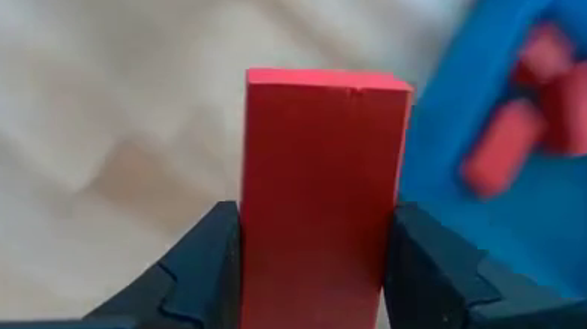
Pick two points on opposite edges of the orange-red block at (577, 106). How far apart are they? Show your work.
Actual span ≈ 5.9 cm
Endpoints: (574, 66), (581, 154)
Apparent span = √((581 - 574)² + (154 - 66)²) = 88 px
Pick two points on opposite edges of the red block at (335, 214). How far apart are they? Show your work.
Actual span ≈ 2.8 cm
Endpoints: (240, 210), (390, 217)
Apparent span = √((390 - 240)² + (217 - 210)²) = 150 px
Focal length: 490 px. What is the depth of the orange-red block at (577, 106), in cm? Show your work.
Depth = focal length · actual span / apparent span = 490 · 5.9 / 88 = 32.9 cm
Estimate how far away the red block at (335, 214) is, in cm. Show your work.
Depth = focal length · actual span / apparent span = 490 · 2.8 / 150 = 9.1 cm
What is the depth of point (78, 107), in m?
0.237
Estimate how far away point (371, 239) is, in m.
0.094
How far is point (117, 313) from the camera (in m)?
0.060
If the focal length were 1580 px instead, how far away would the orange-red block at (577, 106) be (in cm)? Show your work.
Depth = focal length · actual span / apparent span = 1580 · 5.9 / 88 = 105.9 cm
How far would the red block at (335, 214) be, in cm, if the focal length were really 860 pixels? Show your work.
Depth = focal length · actual span / apparent span = 860 · 2.8 / 150 = 16.1 cm
